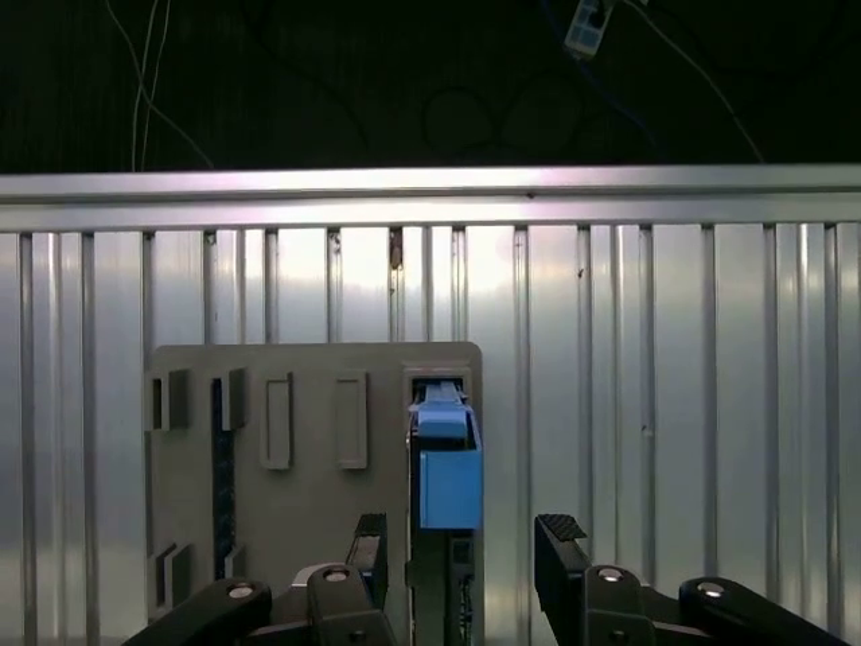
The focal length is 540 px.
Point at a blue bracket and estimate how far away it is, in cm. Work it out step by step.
Position in the image: (450, 474)
Endpoints: (420, 457), (480, 454)
Apparent size = √((480 - 420)² + (457 - 454)²) = 60 px
Real size ≈ 2.0 cm
Depth = focal length × real size / apparent size = 540 × 2.0 / 60 = 18.0 cm
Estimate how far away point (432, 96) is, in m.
1.18
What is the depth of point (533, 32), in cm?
116.7
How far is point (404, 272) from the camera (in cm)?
34.1
